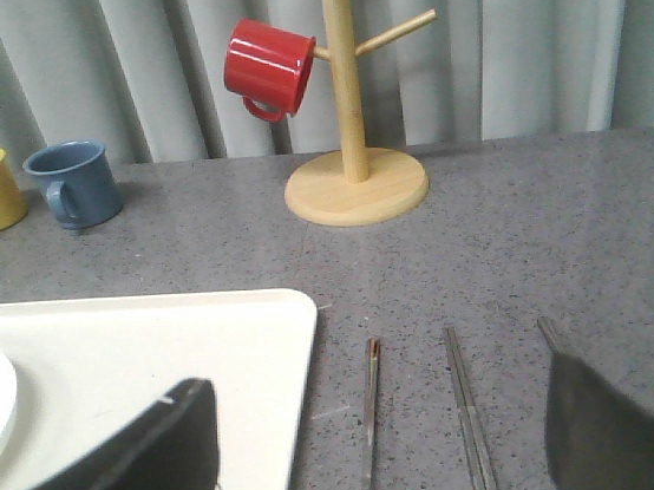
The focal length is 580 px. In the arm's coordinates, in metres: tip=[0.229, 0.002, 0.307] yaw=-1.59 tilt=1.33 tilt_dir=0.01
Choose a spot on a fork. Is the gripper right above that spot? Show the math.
Fork: at (372, 418)
Spot straight below the gripper: below the picture
Error right in the picture ≈ -0.032 m
Error up in the picture ≈ 0.164 m
Picture right, in the arm's axes = (cos(yaw), sin(yaw)) = (cos(-1.59), sin(-1.59)) = (-0.019, -1.000)
Picture up, in the arm's axes = (-sin(yaw), cos(yaw)) = (1.000, -0.019)
Move = error right × picture right + error up × picture up = -0.032 × (-0.019, -1.000) + 0.164 × (1.000, -0.019) = (0.165, 0.029) m
Target = tip + move = (0.229, 0.002) + (0.165, 0.029) = (0.394, 0.031) m
Length of the move = √(0.165² + 0.029²) = 0.168 m
Lined up (within 0.02 m)? 0.168 ≥ 0.02, so no
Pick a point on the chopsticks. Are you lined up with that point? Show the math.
Chopsticks: at (471, 425)
Spot straight below the gripper: below the picture
Error right in the picture ≈ 0.028 m
Error up in the picture ≈ 0.156 m
Picture right, in the arm's axes = (cos(yaw), sin(yaw)) = (cos(-1.59), sin(-1.59)) = (-0.019, -1.000)
Picture up, in the arm's axes = (-sin(yaw), cos(yaw)) = (1.000, -0.019)
Move = error right × picture right + error up × picture up = 0.028 × (-0.019, -1.000) + 0.156 × (1.000, -0.019) = (0.155, -0.031) m
Target = tip + move = (0.229, 0.002) + (0.155, -0.031) = (0.384, -0.029) m
Length of the move = √(0.155² + (-0.031)²) = 0.158 m
Lined up (within 0.02 m)? 0.158 ≥ 0.02, so no
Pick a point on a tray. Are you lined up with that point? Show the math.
Tray: at (155, 354)
Spot straight below the gripper: below the picture
Error right in the picture ≈ -0.190 m
Error up in the picture ≈ 0.231 m
Picture right, in the arm's axes = (cos(yaw), sin(yaw)) = (cos(-1.59), sin(-1.59)) = (-0.019, -1.000)
Picture up, in the arm's axes = (-sin(yaw), cos(yaw)) = (1.000, -0.019)
Move = error right × picture right + error up × picture up = -0.190 × (-0.019, -1.000) + 0.231 × (1.000, -0.019) = (0.235, 0.186) m
Target = tip + move = (0.229, 0.002) + (0.235, 0.186) = (0.464, 0.188) m
Length of the move = √(0.235² + 0.186²) = 0.300 m
Lined up (within 0.02 m)? 0.300 ≥ 0.02, so no
